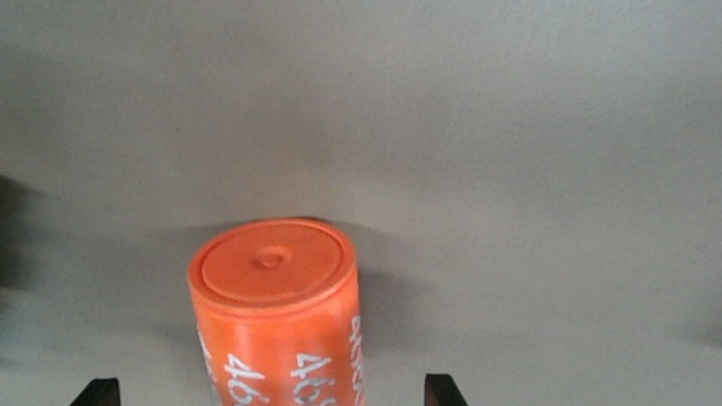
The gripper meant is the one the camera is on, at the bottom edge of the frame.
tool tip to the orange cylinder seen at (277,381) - 3 cm.
